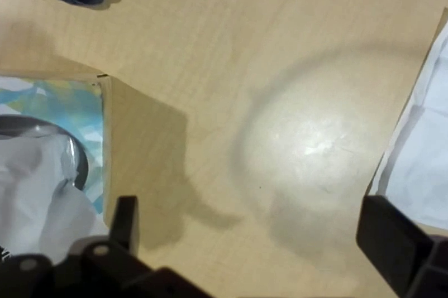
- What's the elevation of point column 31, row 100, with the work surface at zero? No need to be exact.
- Its height is 13 centimetres.
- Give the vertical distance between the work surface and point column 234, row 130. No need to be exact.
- Its height is 0 centimetres.
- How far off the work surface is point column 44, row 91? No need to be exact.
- Its height is 13 centimetres.
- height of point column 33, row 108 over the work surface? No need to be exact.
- Its height is 13 centimetres.
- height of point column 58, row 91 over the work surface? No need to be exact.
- It's 13 centimetres up.
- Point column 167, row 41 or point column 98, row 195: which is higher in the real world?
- Point column 98, row 195 is higher.
